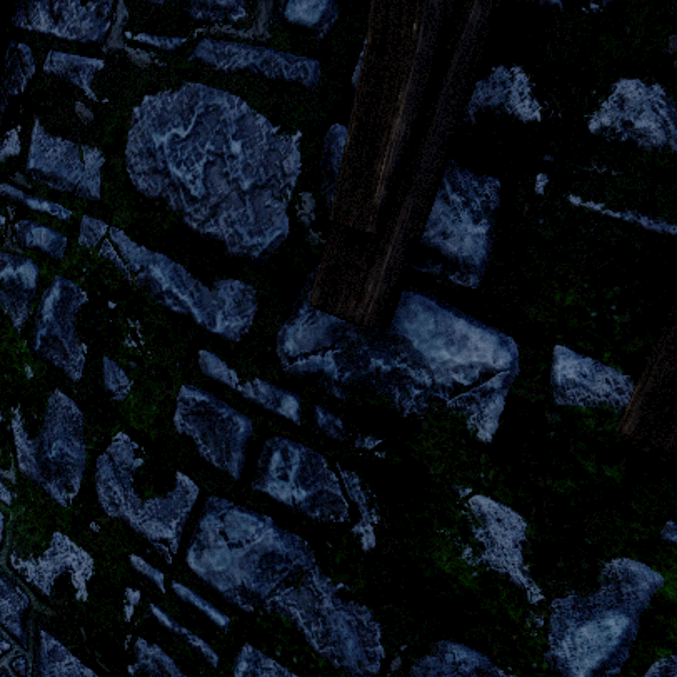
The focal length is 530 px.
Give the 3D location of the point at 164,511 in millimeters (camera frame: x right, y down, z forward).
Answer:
(-665, 674, 2071)

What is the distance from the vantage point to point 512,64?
4.77 ft

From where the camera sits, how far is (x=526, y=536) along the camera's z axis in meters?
1.38

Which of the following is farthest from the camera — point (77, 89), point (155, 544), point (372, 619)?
point (77, 89)

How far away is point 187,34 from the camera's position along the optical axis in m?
2.06

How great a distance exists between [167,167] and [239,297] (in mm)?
597

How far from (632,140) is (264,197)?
1.12 metres

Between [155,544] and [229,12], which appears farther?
[155,544]

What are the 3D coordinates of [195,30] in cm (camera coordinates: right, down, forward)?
(-49, -108, 204)

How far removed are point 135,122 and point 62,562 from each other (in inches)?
73.8

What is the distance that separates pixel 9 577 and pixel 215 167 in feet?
7.08

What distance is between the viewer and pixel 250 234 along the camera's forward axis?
74.4 inches

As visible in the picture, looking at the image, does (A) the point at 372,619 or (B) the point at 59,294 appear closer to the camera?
(A) the point at 372,619

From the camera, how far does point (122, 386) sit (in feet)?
7.23

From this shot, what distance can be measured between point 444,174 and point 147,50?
1331mm

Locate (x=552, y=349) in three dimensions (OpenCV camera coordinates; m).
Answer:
(0.57, 0.03, 1.37)

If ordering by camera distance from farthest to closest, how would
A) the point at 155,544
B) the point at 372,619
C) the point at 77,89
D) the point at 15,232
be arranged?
the point at 15,232 → the point at 77,89 → the point at 155,544 → the point at 372,619

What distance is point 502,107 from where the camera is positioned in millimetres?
1463

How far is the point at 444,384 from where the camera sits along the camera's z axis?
151cm

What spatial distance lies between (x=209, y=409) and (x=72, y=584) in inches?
44.5

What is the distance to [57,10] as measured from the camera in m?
2.44

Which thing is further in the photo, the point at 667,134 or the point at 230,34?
the point at 230,34

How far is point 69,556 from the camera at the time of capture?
2356mm
